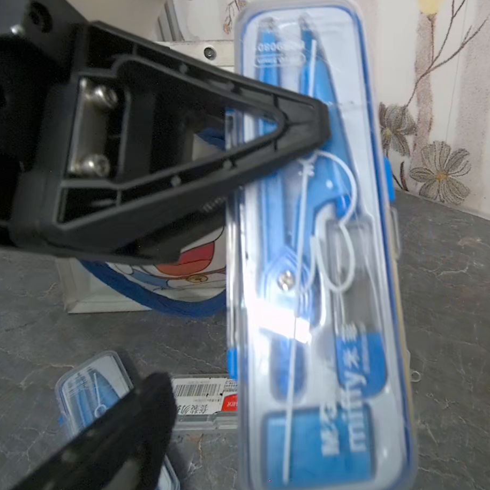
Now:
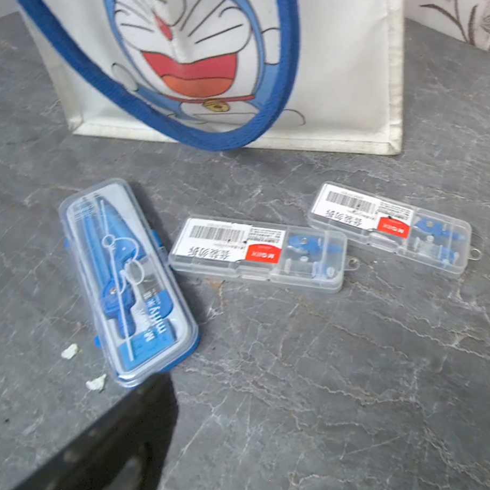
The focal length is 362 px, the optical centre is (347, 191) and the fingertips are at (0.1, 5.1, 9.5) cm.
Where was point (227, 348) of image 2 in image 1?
out of view
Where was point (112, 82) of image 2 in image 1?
[115, 274]
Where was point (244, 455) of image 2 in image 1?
out of view
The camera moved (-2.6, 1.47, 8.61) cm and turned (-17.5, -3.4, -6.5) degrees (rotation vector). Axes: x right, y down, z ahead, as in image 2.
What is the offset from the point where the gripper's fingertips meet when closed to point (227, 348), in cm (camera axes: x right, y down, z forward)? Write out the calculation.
Same point in image 1: out of view, so can't triangulate
Depth by eye ≈ 24.0 cm
Right of the camera ≈ -8.0 cm
Down from the camera ≈ 9.8 cm
From the fingertips = (right, down, depth) − fingertips = (-8.0, 9.8, 24.0) − (0.1, 5.1, 9.5) = (-8.1, 4.7, 14.5) cm
If I closed now, would that point be between the fingertips? no
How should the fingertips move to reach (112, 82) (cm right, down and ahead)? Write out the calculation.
Same point in image 1: (115, 274)
Lens distortion: small, but non-square pixels can throw off triangulation
Depth by eye ≈ 24.6 cm
Right of the camera ≈ -16.1 cm
Down from the camera ≈ -6.9 cm
From the fingertips = (right, down, depth) − fingertips = (-16.1, -6.9, 24.6) − (0.1, 5.1, 9.5) = (-16.2, -12.0, 15.1) cm
If I closed now, would that point be between the fingertips? no
